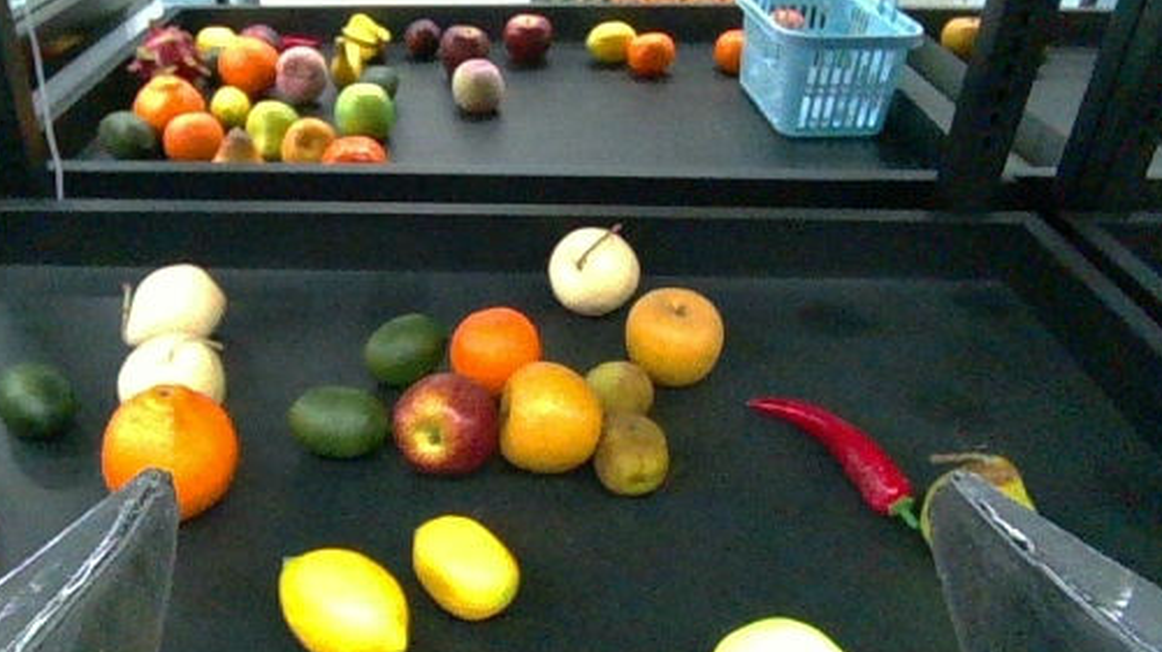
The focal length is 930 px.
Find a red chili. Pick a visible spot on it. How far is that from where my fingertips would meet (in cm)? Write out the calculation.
Where the fingertips would meet: pixel (542, 506), depth: about 10.0 cm
Red chili: pixel (884, 486), depth: about 67.8 cm
Ahead = object depth - fingertip depth = 67.8 - 10.0 = 57.8 cm
Right of the fingertips: about 29.8 cm
Down from the fingertips: about 11.5 cm
Total distance = sqrt(ahead^2 + right^2 + down^2) = sqrt(57.8^2 + 29.8^2 + 11.5^2) = 66.0 cm
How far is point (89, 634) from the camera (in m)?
0.080
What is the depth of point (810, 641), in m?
0.513
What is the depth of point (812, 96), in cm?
129.0
